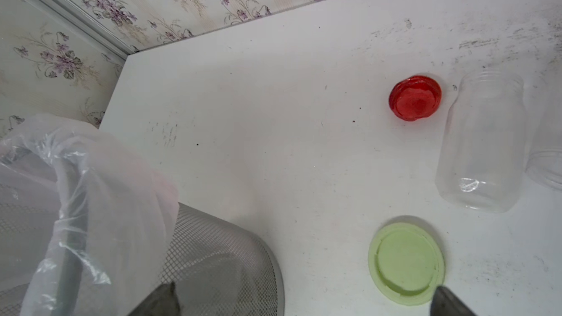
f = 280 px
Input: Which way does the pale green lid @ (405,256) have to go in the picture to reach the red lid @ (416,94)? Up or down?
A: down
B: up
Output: B
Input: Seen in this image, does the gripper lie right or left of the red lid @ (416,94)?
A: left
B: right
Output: A
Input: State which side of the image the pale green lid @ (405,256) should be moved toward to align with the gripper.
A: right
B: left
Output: B
